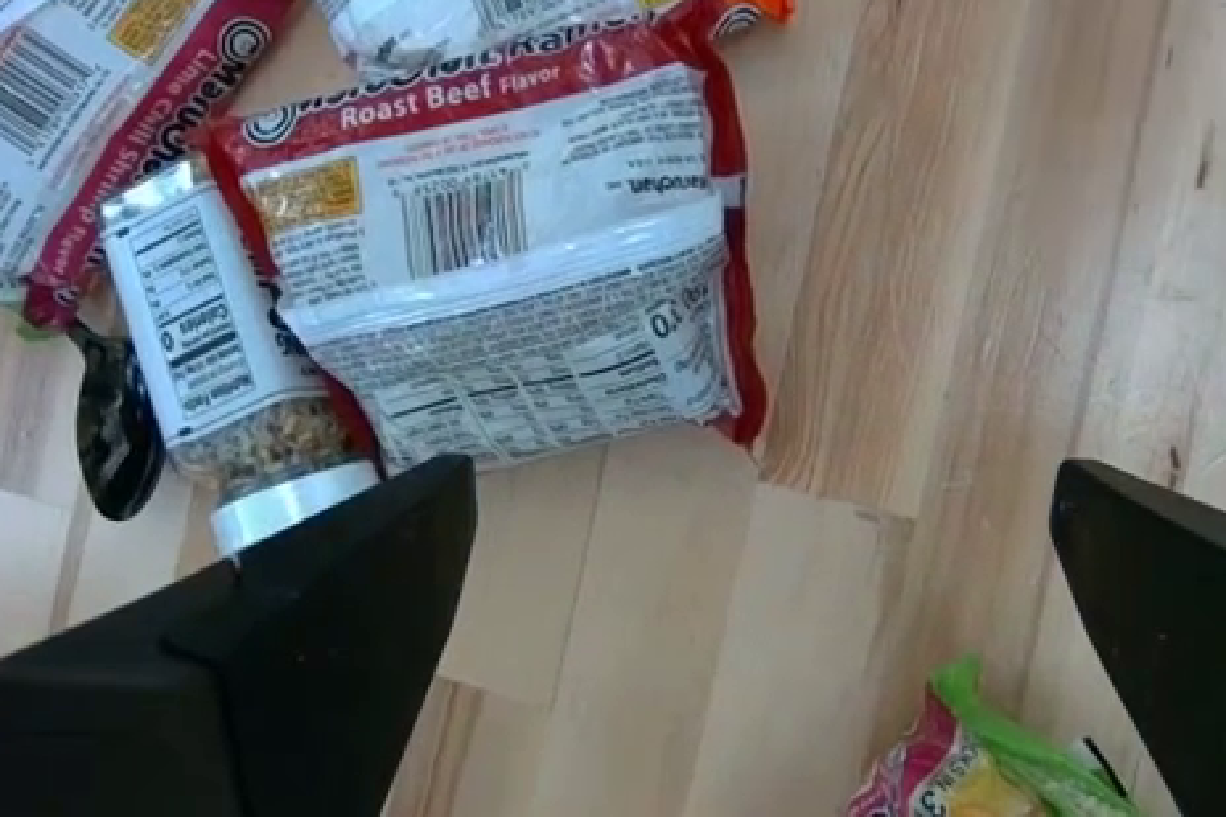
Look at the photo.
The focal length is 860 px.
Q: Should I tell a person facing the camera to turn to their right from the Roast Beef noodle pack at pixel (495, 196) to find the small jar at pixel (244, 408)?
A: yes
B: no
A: A
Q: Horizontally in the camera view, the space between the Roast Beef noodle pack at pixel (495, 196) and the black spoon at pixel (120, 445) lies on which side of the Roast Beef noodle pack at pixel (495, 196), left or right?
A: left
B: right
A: A
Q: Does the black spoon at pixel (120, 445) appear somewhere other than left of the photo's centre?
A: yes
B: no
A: B
